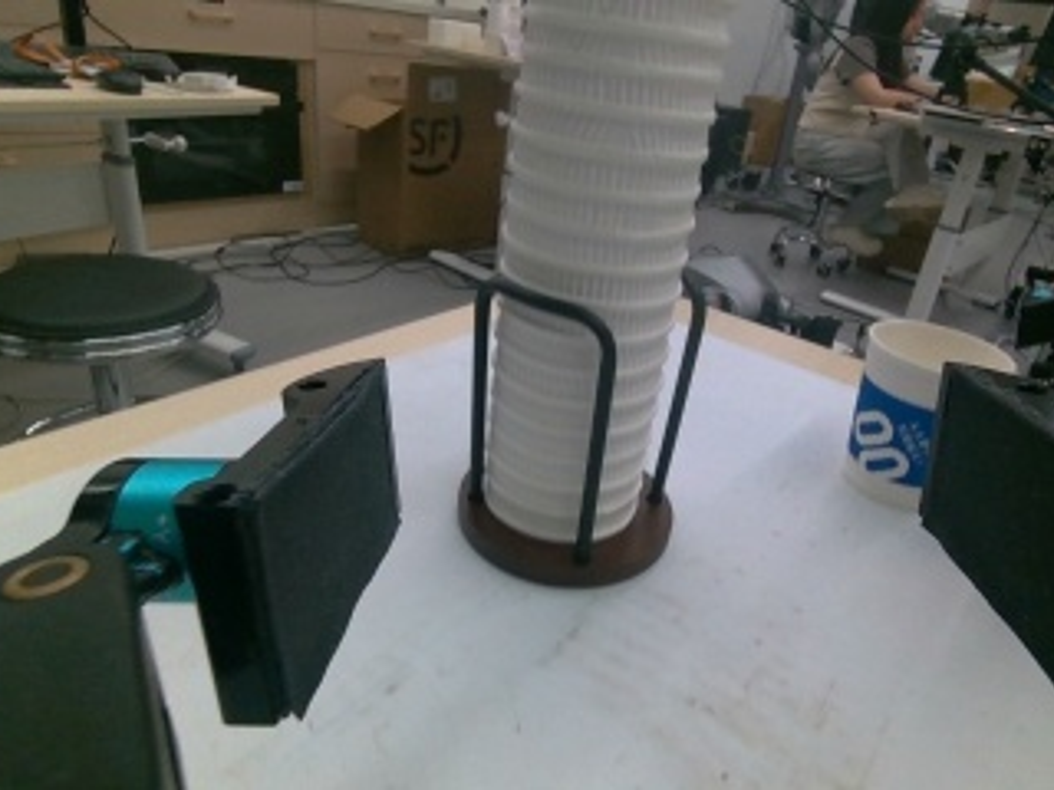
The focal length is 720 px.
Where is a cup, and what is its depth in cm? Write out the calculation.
Pixel: (890, 465)
Opposite edges: (849, 478), (954, 331)
Apparent span = sqrt((954 - 849)**2 + (478 - 331)**2) = 181 px
Actual span ~ 10.7 cm
Distance from the camera = focal length * actual span / apparent span = 720 * 10.7 / 181 = 42.6 cm
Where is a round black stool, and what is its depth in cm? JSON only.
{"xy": [93, 311], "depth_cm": 97.6}
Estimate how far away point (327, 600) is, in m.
0.082
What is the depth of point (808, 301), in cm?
284.4
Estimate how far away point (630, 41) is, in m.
0.236
